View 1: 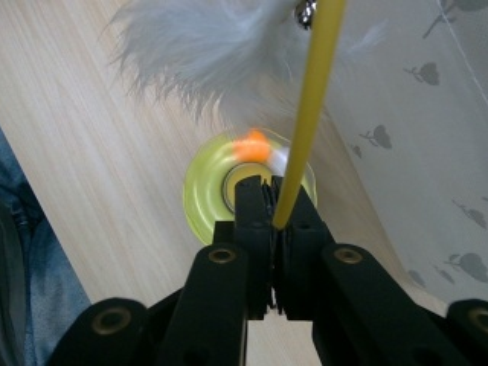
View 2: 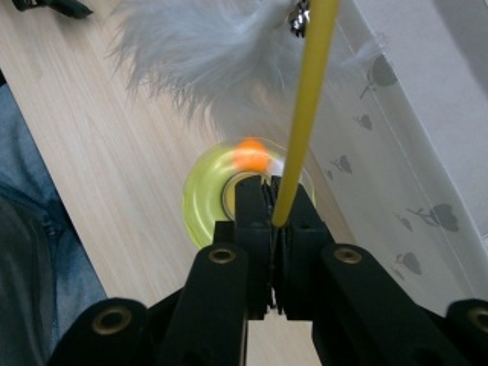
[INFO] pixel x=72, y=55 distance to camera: 0.380 m
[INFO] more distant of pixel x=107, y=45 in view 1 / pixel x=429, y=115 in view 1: Pixel x=107, y=45 in view 1
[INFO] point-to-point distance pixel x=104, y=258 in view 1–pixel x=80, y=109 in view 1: 0.142 m
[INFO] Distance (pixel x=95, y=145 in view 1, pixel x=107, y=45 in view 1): 0.095 m
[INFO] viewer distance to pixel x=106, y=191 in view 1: 0.308 m
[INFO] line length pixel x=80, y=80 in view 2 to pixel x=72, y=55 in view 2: 0.031 m
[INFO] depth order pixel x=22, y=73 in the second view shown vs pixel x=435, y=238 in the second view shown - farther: Pixel x=22, y=73 in the second view shown
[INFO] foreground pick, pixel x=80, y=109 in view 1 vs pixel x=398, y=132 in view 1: Pixel x=398, y=132 in view 1
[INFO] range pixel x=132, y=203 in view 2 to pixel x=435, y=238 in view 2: 0.296 m
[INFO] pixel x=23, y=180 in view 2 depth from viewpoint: 0.402 m
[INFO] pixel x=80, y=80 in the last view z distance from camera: 0.379 m
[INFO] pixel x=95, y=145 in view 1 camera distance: 0.307 m
